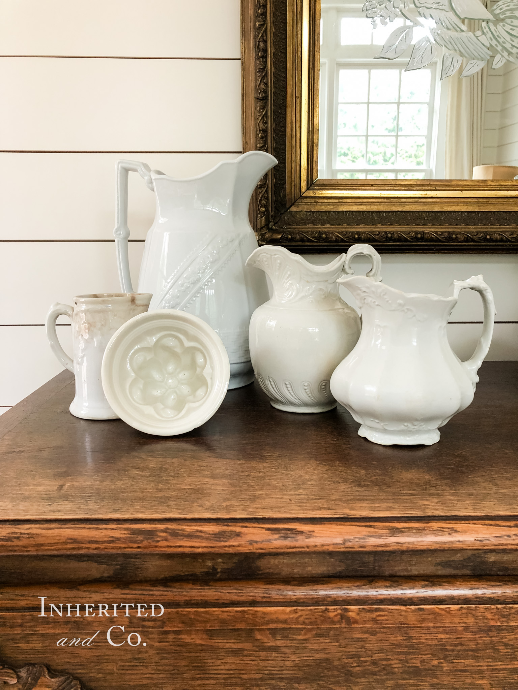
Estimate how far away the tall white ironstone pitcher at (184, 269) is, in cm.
71.5
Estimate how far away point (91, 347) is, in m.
0.62
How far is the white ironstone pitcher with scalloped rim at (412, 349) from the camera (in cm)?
52.6
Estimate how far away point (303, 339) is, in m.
0.63
